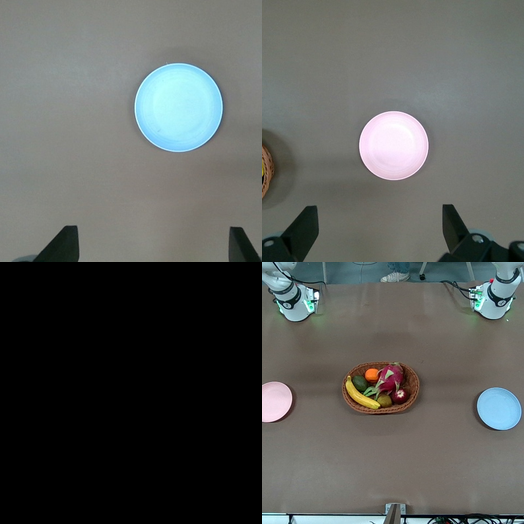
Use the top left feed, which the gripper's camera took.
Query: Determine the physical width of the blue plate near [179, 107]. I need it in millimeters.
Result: 202
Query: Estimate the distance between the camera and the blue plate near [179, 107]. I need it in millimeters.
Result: 599
